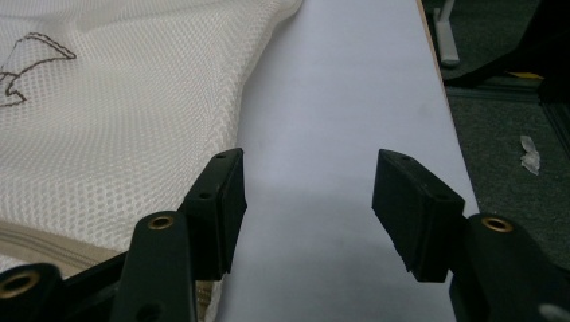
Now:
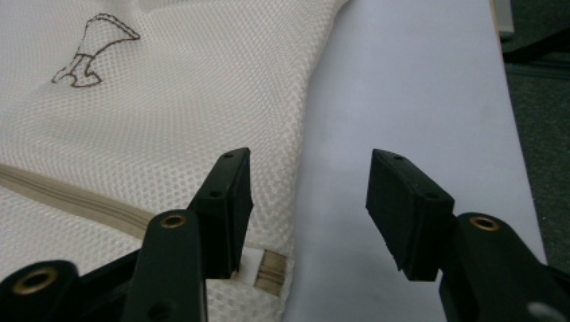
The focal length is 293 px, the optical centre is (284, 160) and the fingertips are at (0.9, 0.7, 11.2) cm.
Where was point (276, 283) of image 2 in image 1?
[202, 305]
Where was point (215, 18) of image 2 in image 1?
[154, 34]
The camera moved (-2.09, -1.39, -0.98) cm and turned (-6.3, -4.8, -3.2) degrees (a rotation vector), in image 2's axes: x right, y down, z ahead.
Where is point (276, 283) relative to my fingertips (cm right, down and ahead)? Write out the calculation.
Match in image 1: (202, 305)
Lens distortion: small
Without the rotation = (202, 305) rotated by (6.3, 4.8, 3.2) degrees = (224, 261)
Shift in x = 224 - 276 = -52 px
Pixels from centre = 224 - 284 = -60 px
Depth = (focal length * move right - pixels from centre * move ahead) / shift = (293 * (-2.09) - (-60) * (-0.98)) / (-52) = (-612.37 - 58.8) / (-52) = -671.17 / (-52) = 12.9 cm
Right of the camera = (x - centre x) * depth / focal length = (276 - 284) * 12.9 / 293 = -0.4 cm
Down from the camera = (y - centre y) * depth / focal length = (283 - 160) * 12.9 / 293 = 5.4 cm
Offset = (right, down, depth) - fingertips = (-0.4, 5.4, 12.9) - (0.9, 0.7, 11.2) = (-1.3, 4.7, 1.7) cm
Is that point where the fingertips would close? no
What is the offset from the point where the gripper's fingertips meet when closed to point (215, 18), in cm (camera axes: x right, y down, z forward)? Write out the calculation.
Match in image 1: (154, 34)
Lens distortion: small
Without the rotation = (154, 34) rotated by (6.3, 4.8, 3.2) degrees = (184, -8)
Shift in x = 184 - 215 = -31 px
Pixels from centre = 184 - 284 = -100 px
Depth = (focal length * move right - pixels from centre * move ahead) / shift = (293 * (-2.09) - (-100) * (-0.98)) / (-31) = (-612.37 - 98) / (-31) = -710.37 / (-31) = 22.9 cm
Right of the camera = (x - centre x) * depth / focal length = (215 - 284) * 22.9 / 293 = -5.4 cm
Down from the camera = (y - centre y) * depth / focal length = (18 - 160) * 22.9 / 293 = -11.1 cm
Offset = (right, down, depth) - fingertips = (-5.4, -11.1, 22.9) - (0.9, 0.7, 11.2) = (-6.3, -11.8, 11.7) cm
Is that point where the fingertips would close? no
